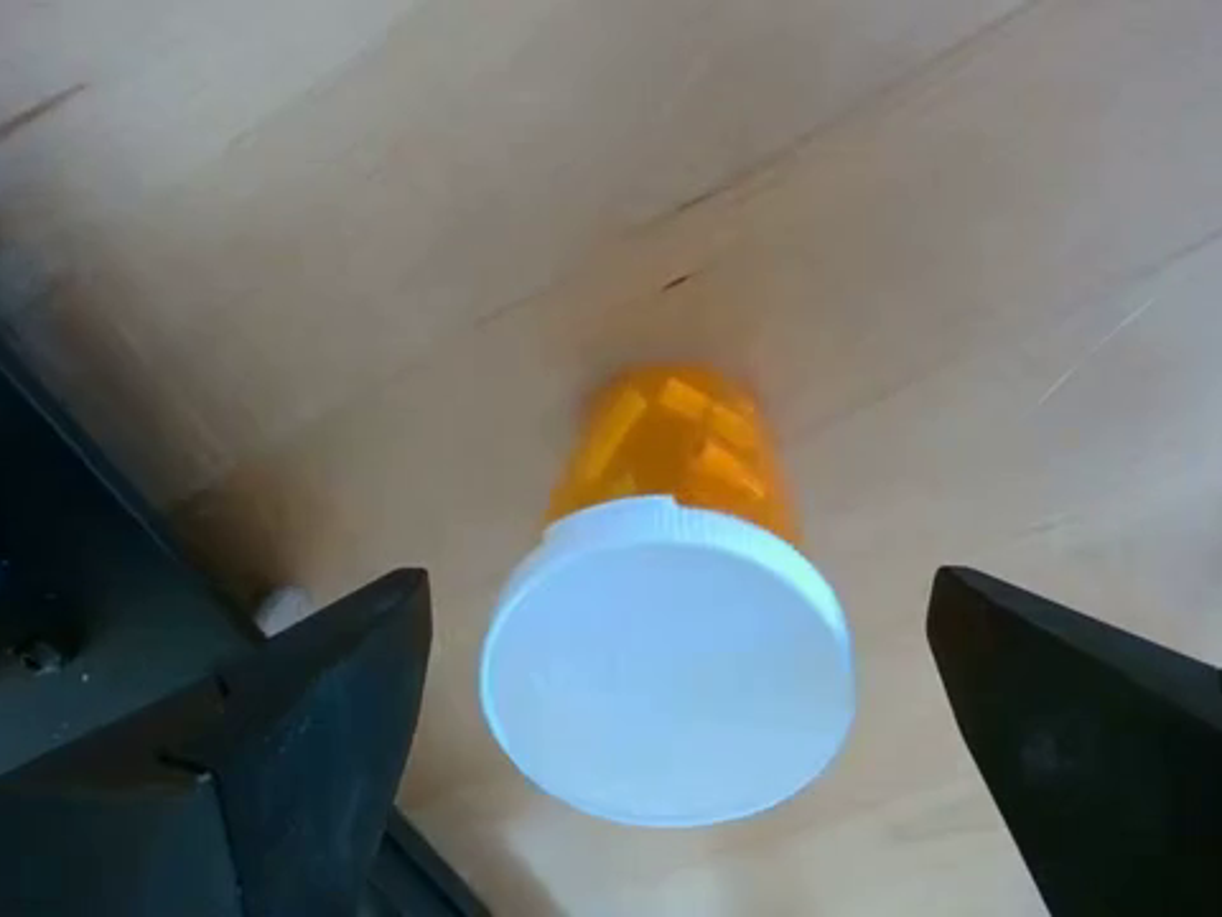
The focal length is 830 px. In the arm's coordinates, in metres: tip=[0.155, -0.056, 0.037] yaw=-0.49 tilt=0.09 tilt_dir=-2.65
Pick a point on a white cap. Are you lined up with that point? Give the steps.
White cap: pixel (668, 689)
Going straight down, the gripper lands at: (674, 609)
Error right in the picture ≈ -0.001 m
Error up in the picture ≈ 0.002 m
Picture right, in the arm's axes = (cos(yaw), sin(yaw)) = (cos(-0.49), sin(-0.49)) = (0.882, -0.471)
Picture up, in the arm's axes = (-sin(yaw), cos(yaw)) = (0.471, 0.882)
Move = error right * picture right + error up * picture up = -0.001 * (0.882, -0.471) + 0.002 * (0.471, 0.882) = (0.000, 0.002) m
Goal = tip + move = (0.155, -0.056) + (0.000, 0.002) = (0.155, -0.054) m
Length of the move = sqrt(0.000^2 + 0.002^2) = 0.002 m
Lined up (within 0.02 m)? 0.002 < 0.02, so yes
